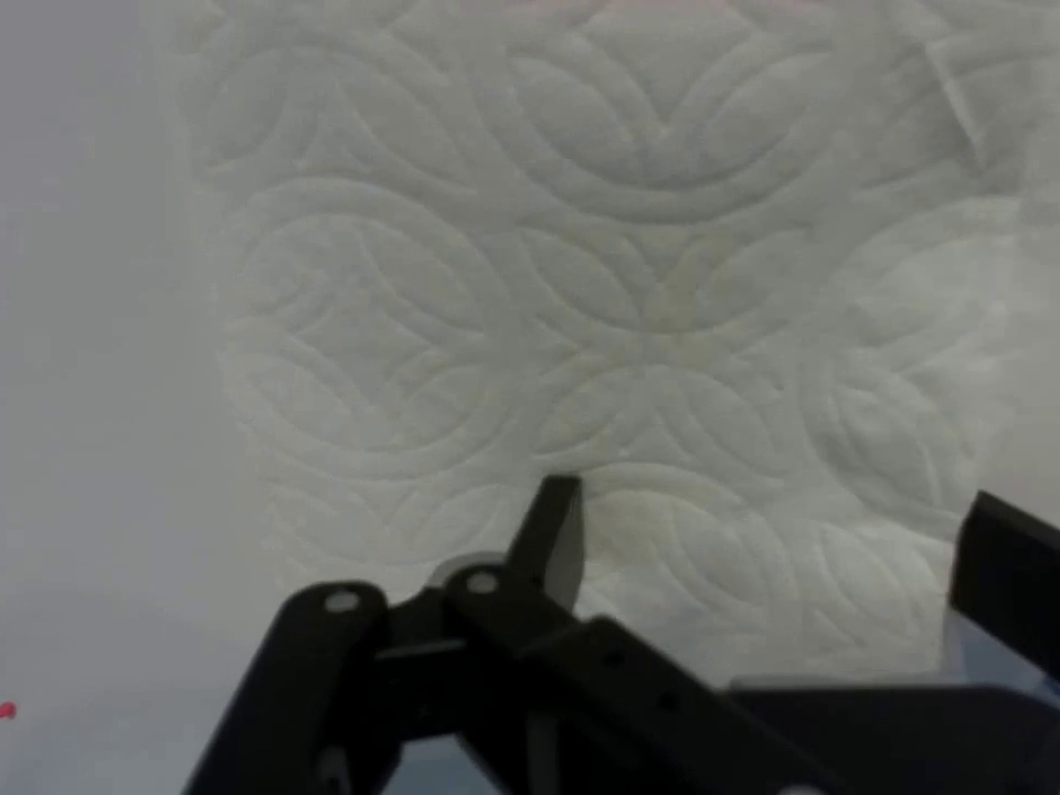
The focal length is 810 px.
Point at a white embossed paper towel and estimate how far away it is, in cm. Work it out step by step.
Location: (663, 298)
Edge pixels: (223, 341), (1007, 341)
Size in the image = 1007 - 223 = 784 px
True size: about 14.3 cm
Depth = focal length * true size / size in the image = 810 * 14.3 / 784 = 14.8 cm
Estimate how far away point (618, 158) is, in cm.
13.3
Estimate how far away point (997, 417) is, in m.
0.14
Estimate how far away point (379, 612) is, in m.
0.11
